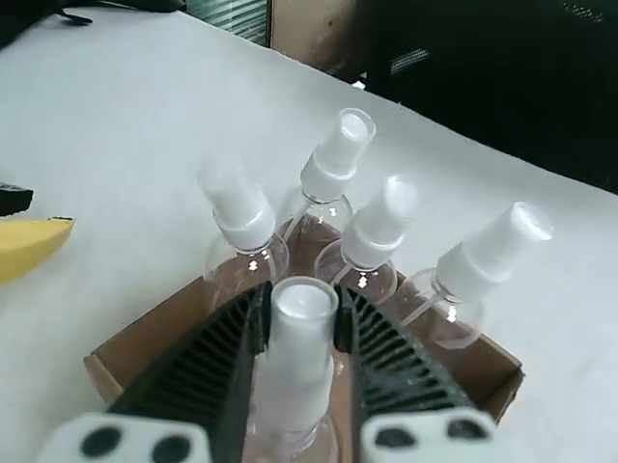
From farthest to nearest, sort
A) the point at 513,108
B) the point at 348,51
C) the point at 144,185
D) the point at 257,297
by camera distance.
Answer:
the point at 348,51 > the point at 513,108 > the point at 144,185 > the point at 257,297

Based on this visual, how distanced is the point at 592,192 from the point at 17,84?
571 millimetres

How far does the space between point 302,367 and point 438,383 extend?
0.177 feet

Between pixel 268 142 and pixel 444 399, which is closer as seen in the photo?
pixel 444 399

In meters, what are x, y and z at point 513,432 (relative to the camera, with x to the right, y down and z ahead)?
(0.116, 0.119, 0.259)

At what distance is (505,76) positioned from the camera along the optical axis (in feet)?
1.545

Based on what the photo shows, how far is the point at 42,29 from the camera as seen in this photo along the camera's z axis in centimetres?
49.3

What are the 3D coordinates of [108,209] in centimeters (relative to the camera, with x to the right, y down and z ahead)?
(-15.8, -1.7, 32.9)

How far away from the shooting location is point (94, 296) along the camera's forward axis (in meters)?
0.279

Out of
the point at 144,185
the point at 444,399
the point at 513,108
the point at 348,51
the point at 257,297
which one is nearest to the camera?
the point at 444,399

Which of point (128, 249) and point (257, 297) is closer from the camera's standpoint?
point (257, 297)

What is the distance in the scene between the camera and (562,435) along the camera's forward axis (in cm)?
26.2

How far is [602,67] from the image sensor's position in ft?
1.326

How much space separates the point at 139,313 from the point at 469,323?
198 millimetres

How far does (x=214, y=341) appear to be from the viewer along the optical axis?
104 mm

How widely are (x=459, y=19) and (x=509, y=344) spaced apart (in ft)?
1.119

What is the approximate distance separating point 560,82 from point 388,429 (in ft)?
1.532

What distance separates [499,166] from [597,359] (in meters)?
0.206

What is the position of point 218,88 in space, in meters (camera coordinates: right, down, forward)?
(-0.105, -0.153, 0.463)

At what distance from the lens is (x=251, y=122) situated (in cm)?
42.9

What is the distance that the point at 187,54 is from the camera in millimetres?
500

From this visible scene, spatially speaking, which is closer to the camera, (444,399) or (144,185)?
(444,399)

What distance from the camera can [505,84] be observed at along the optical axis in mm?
475
